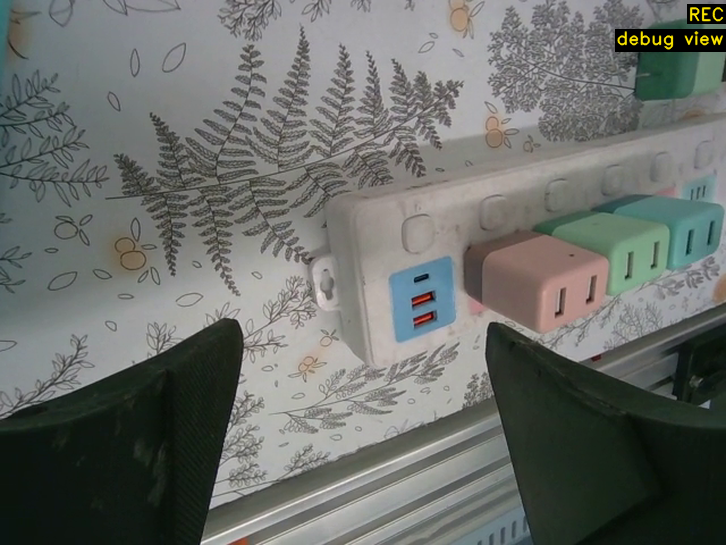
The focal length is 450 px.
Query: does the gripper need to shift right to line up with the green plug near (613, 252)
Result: yes
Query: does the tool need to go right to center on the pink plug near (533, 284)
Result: yes
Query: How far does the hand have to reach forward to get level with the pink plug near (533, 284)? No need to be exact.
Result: around 1 in
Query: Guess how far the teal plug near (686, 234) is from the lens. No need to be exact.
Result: around 8 in
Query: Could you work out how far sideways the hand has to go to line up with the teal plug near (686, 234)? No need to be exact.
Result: right 6 in
